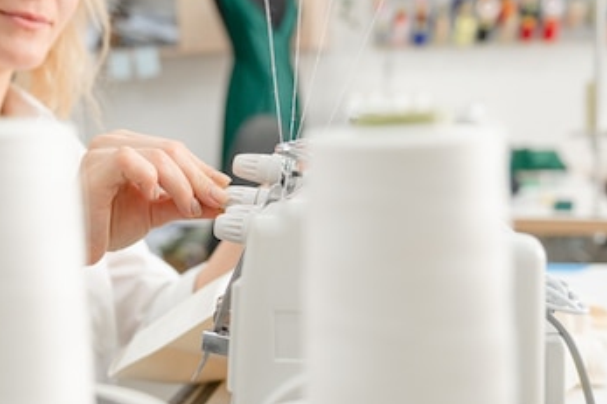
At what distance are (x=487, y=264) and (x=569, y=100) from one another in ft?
12.0

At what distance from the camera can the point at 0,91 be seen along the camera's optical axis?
1.16m

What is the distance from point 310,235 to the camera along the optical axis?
14.5 inches

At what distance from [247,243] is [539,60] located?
3.41 metres

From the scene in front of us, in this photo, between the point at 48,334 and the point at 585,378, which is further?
the point at 585,378

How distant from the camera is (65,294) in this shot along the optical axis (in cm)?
38

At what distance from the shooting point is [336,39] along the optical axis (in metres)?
3.95

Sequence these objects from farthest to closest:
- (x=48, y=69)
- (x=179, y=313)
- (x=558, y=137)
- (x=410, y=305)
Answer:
(x=558, y=137), (x=48, y=69), (x=179, y=313), (x=410, y=305)

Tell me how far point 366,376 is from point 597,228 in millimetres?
2093

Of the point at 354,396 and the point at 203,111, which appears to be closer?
the point at 354,396

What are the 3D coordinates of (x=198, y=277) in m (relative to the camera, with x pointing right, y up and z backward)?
(-0.14, -0.10, -1.17)

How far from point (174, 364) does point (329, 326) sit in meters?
0.62

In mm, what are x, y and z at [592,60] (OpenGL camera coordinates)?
(1156, 572, -3751)

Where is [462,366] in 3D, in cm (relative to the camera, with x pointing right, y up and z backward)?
(6, -6, -36)

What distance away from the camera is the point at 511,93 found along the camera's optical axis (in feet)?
12.7

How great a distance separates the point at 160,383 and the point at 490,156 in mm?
728

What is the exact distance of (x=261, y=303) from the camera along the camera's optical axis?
63 cm

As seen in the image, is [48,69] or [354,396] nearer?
[354,396]

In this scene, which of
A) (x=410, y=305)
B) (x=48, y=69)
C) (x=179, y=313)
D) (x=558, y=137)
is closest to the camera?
(x=410, y=305)

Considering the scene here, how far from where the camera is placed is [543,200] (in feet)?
8.60

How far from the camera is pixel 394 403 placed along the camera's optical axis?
0.35m

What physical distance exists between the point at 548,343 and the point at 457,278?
0.34 m

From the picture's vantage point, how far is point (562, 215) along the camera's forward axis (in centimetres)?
235
